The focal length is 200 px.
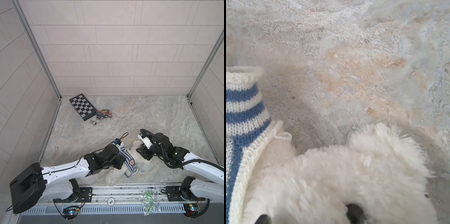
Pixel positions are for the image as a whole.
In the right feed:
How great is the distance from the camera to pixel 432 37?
24.2 centimetres

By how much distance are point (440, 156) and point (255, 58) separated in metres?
0.234

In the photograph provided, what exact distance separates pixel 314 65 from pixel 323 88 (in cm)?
3.2

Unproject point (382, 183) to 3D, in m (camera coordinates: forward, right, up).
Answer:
(0.124, 0.025, -0.039)

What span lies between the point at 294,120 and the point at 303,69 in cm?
6.2

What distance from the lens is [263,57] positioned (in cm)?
25.4

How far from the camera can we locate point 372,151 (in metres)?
0.150

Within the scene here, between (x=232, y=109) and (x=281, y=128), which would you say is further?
(x=281, y=128)

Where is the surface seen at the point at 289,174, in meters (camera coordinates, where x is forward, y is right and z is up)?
(0.119, -0.030, -0.035)

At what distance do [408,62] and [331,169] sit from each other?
15.8 cm

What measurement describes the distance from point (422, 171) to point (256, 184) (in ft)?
0.366

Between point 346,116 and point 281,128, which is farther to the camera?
point 346,116

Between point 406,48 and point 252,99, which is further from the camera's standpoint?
point 406,48

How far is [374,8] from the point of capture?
0.863 feet

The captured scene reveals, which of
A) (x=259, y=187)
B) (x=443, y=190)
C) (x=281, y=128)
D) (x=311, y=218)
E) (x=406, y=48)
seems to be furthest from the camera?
(x=406, y=48)

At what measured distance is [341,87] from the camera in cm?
23.0

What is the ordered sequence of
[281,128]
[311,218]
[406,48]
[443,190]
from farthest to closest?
[406,48] → [443,190] → [281,128] → [311,218]

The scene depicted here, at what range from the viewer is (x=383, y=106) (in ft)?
0.721

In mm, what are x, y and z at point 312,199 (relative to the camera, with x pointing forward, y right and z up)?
(104, -14, -42)

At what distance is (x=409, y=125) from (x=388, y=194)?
0.105 m

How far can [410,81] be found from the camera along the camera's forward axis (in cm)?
22.6

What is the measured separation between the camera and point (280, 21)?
0.272 m

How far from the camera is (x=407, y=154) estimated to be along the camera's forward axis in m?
0.151
